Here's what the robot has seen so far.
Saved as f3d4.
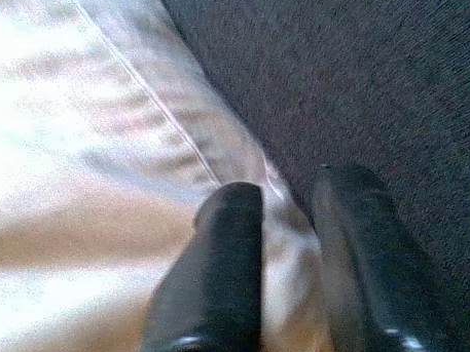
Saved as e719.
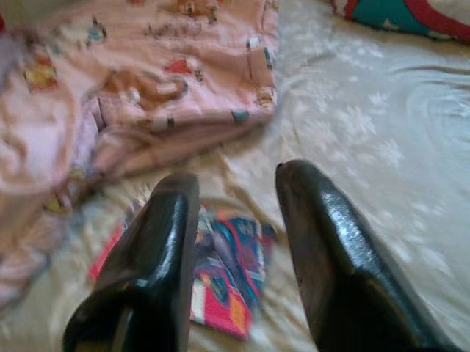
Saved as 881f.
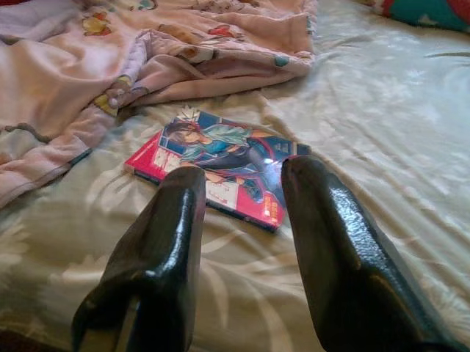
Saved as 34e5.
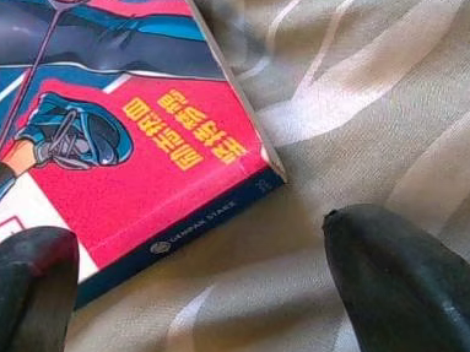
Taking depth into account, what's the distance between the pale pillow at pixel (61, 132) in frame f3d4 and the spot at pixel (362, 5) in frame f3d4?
109 millimeters

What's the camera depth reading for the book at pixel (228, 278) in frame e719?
358 millimeters

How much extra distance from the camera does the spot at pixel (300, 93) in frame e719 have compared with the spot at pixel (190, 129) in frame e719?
158 millimeters

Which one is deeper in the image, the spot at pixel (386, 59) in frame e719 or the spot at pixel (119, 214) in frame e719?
The spot at pixel (386, 59) in frame e719

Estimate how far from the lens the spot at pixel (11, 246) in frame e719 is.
357 millimeters

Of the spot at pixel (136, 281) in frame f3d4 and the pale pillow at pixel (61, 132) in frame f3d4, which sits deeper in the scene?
The pale pillow at pixel (61, 132) in frame f3d4

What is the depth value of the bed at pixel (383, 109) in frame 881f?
528 millimeters

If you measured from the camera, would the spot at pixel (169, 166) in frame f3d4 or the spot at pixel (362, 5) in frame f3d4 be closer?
The spot at pixel (362, 5) in frame f3d4

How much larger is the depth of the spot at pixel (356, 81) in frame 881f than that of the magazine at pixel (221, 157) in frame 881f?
215 millimeters

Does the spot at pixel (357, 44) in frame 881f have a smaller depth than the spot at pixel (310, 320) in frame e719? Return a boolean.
False

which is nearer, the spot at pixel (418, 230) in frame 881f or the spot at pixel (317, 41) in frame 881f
The spot at pixel (418, 230) in frame 881f

